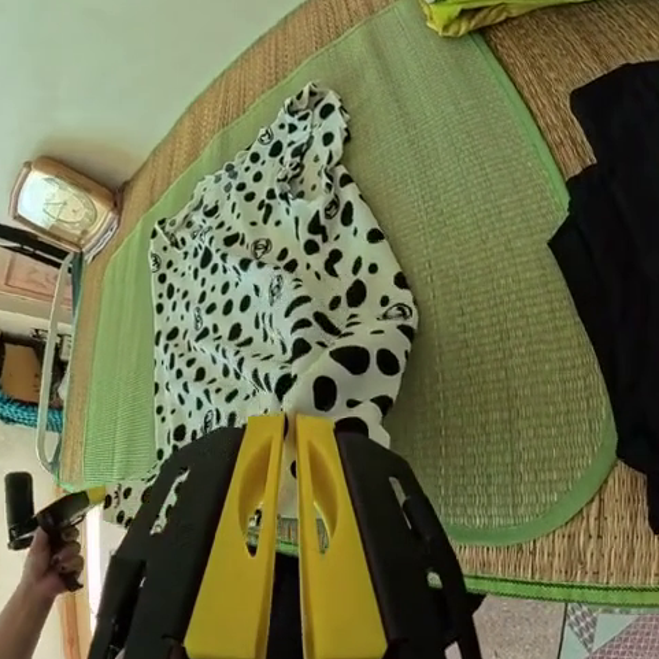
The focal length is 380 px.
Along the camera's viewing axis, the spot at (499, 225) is 0.341 m out.
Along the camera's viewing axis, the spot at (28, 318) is 2.039 m out.
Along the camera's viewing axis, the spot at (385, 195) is 0.442 m out.
